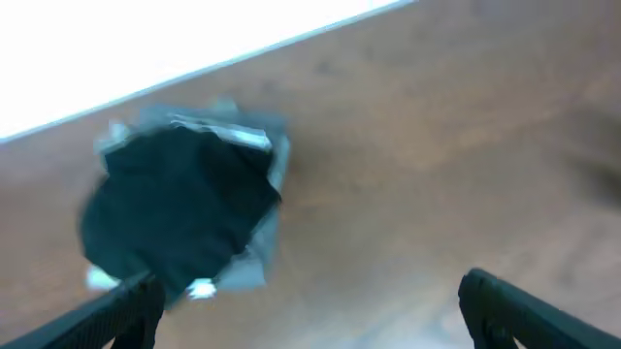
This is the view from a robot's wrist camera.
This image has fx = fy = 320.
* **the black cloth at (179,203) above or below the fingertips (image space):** above
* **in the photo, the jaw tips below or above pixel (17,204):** below
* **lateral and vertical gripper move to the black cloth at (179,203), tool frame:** left by 5.5 inches / down by 4.0 inches
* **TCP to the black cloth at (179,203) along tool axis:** 8.5 inches
